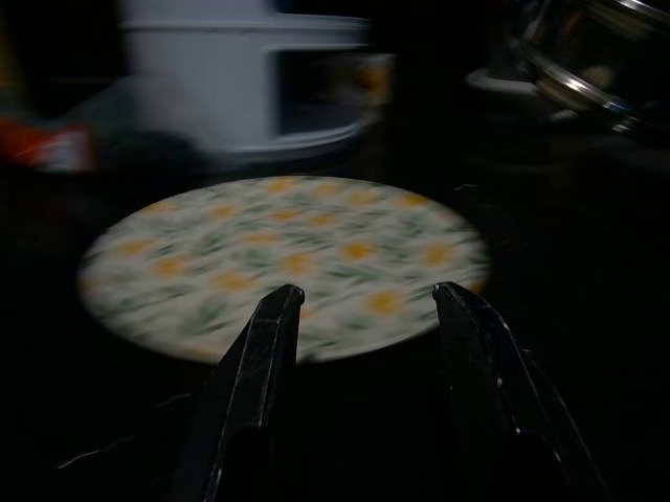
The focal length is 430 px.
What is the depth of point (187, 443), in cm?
6.5
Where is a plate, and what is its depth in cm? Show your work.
Position in the image: (175, 277)
Opposite edges: (79, 275), (486, 263)
Size in the image = √((486 − 79)² + (275 − 263)²) = 407 px
Physical size ≈ 20.9 cm
Distance from the camera = focal length × physical size / size in the image = 430 × 20.9 / 407 = 22.1 cm
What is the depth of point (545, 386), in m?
0.07
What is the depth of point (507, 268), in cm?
22.3
